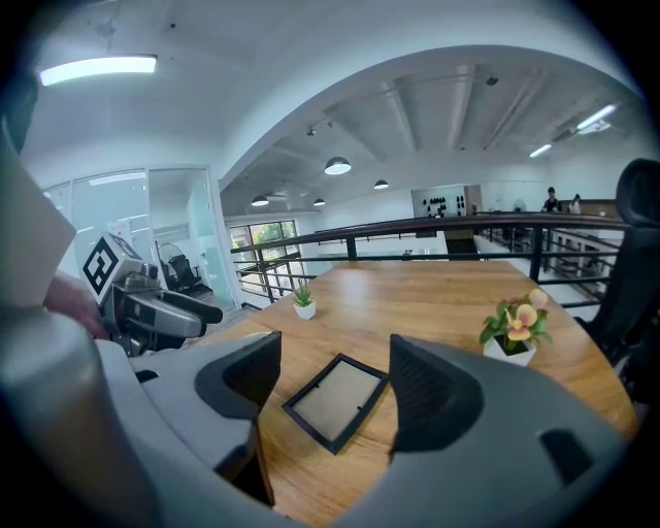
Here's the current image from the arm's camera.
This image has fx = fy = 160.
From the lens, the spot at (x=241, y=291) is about two hundred forty-one centimetres away.
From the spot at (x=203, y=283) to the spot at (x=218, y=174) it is two hundred eighty-six centimetres.
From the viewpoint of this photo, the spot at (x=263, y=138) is one hundred thirty-five centimetres away.
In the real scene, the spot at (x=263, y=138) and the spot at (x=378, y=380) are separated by two hundred five centimetres, point to point.
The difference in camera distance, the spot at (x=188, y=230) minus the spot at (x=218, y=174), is one hundred nine centimetres.
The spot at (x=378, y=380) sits twenty-two centimetres from the camera.
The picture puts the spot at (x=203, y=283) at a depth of three hundred thirty-seven centimetres.
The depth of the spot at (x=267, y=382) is seven centimetres.
